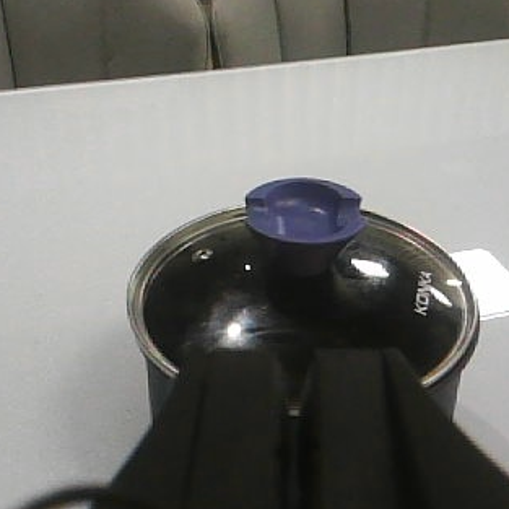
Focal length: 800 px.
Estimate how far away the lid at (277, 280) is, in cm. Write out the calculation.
Real size ~ 17.0 cm
Endpoints: (132, 279), (465, 283)
Size in pixels = sqrt((465 - 132)**2 + (283 - 279)**2) = 333 px
Depth = focal length * real size / size in pixels = 800 * 17.0 / 333 = 40.8 cm
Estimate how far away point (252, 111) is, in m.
0.81
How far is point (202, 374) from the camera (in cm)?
10.5
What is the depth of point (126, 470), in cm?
8.5
